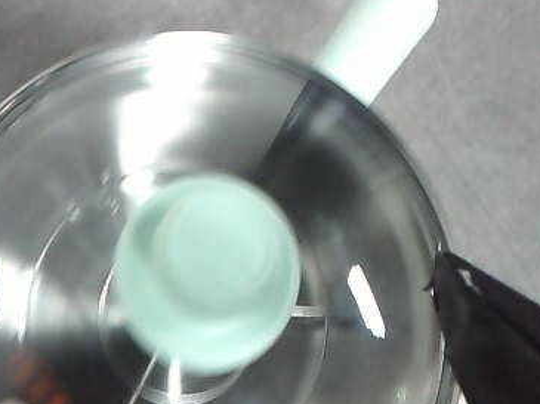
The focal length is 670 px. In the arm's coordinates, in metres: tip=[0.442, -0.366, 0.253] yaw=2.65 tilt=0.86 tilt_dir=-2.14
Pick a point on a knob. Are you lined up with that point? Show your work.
Knob: at (207, 271)
Where the gripper would land, going straight down: (204, 326)
Gap right in the picture ~ 0.001 m
Gap up in the picture ~ 0.009 m
Picture right, in the arm's axes = (cos(yaw), sin(yaw)) = (cos(2.65), sin(2.65)) = (-0.882, 0.472)
Picture up, in the arm's axes = (-sin(yaw), cos(yaw)) = (-0.472, -0.882)
Move = gap right * picture right + gap up * picture up = 0.001 * (-0.882, 0.472) + 0.009 * (-0.472, -0.882) = (-0.005, -0.007) m
Target = tip + move = (0.442, -0.366) + (-0.005, -0.007) = (0.437, -0.373) m
Length of the move = sqrt((-0.005)**2 + (-0.007)**2) = 0.009 m
Lined up (within 0.02 m)? 0.009 < 0.02, so yes
